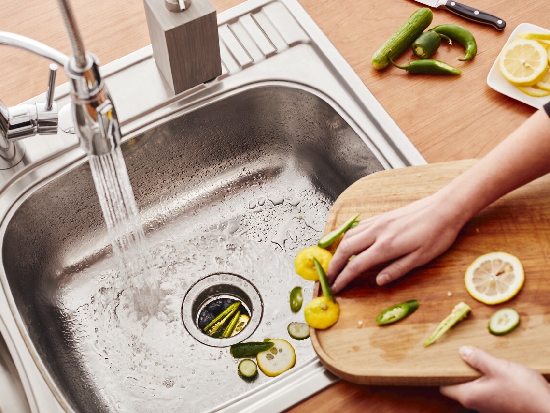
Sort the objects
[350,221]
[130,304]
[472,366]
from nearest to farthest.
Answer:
[472,366], [350,221], [130,304]

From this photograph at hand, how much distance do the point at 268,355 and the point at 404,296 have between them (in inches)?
12.0

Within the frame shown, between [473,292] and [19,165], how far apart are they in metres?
0.88

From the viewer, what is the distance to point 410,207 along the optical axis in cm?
92

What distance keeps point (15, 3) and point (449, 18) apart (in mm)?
1010

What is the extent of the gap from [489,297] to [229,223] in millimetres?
617

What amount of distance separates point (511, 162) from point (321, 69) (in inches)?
18.7

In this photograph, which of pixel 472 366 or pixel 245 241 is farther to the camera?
pixel 245 241

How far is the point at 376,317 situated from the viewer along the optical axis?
34.5 inches

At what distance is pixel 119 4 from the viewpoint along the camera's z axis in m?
1.25

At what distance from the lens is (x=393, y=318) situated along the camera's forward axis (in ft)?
2.83

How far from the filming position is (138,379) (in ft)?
3.44

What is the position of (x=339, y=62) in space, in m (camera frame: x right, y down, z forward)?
(0.14, -0.32, 1.18)

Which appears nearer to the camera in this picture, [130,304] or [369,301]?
[369,301]

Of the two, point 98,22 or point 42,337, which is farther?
point 98,22

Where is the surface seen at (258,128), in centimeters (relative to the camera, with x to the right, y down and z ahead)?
(-4, -19, 128)

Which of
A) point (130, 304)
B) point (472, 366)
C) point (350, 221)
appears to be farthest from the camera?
point (130, 304)

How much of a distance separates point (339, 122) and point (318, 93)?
8 centimetres

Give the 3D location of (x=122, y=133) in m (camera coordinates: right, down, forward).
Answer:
(-0.32, -0.15, 1.10)

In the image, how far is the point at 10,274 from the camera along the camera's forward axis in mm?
994

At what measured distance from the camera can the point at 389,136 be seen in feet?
3.56

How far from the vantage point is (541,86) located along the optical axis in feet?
3.62

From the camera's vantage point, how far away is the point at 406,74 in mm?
1169
